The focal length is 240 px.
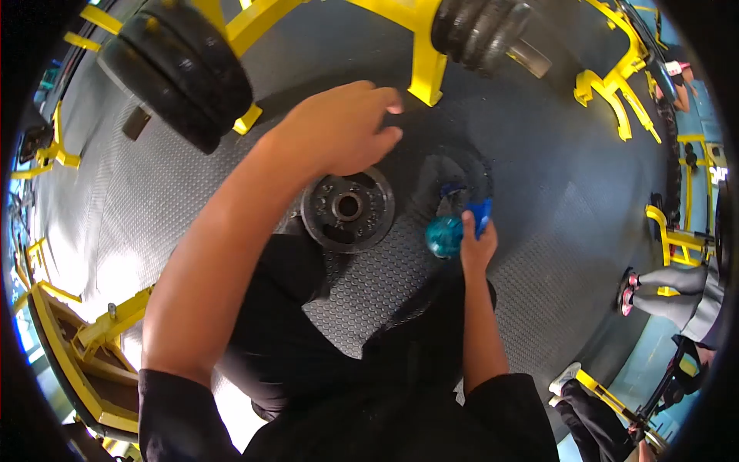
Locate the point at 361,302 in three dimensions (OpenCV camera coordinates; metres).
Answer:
(-0.027, 0.204, 0.682)

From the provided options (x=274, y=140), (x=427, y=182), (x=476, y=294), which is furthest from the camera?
(x=427, y=182)

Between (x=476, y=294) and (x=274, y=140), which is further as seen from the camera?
(x=476, y=294)

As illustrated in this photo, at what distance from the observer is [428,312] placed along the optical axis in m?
0.633

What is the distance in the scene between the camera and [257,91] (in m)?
0.581

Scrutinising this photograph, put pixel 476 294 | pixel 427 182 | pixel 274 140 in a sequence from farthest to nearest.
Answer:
1. pixel 427 182
2. pixel 476 294
3. pixel 274 140

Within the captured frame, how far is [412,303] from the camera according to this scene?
27.43 inches

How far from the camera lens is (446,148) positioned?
0.641 m

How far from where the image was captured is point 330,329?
0.688 meters

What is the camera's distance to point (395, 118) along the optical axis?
62.3 centimetres

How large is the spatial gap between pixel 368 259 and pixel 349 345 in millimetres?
290

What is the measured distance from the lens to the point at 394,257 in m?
0.672

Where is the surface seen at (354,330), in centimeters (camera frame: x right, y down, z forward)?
(-5.2, 30.0, 69.4)

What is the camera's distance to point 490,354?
1.141 ft

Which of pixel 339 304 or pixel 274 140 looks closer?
pixel 274 140

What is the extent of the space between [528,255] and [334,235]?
0.660 metres

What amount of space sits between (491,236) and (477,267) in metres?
0.074

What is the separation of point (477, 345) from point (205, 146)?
58.9 cm

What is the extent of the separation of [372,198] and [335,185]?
0.100 metres

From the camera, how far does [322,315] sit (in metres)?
0.678

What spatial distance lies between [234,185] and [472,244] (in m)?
0.424

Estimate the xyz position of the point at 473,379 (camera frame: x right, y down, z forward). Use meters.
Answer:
(0.182, 0.260, 0.339)
